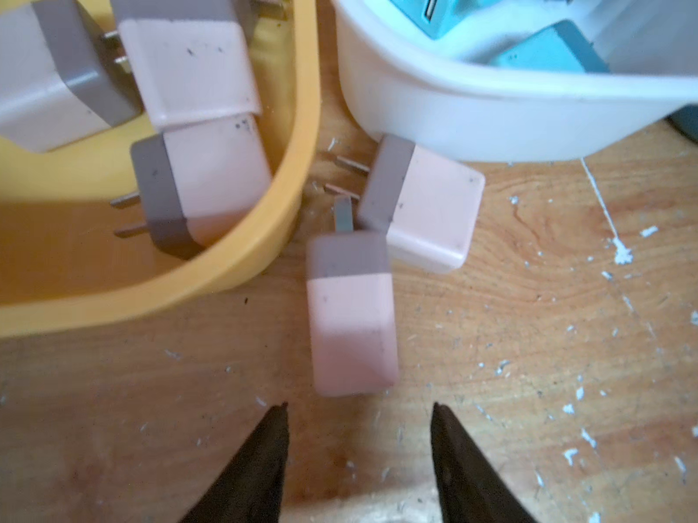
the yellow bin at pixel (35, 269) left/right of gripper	Left.
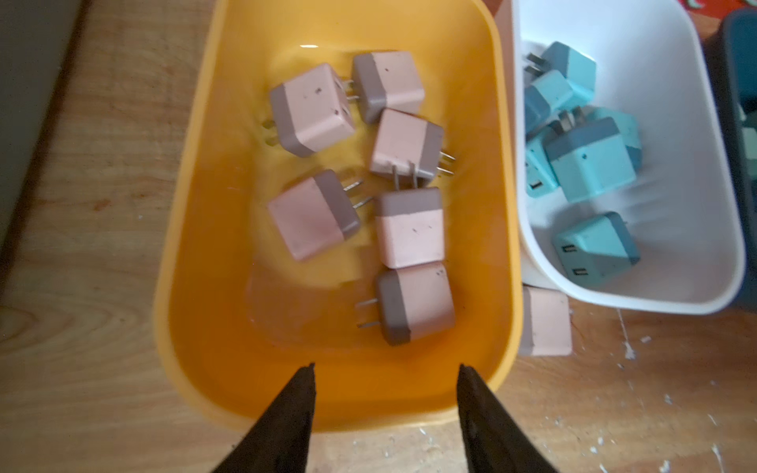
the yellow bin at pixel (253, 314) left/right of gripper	Left.
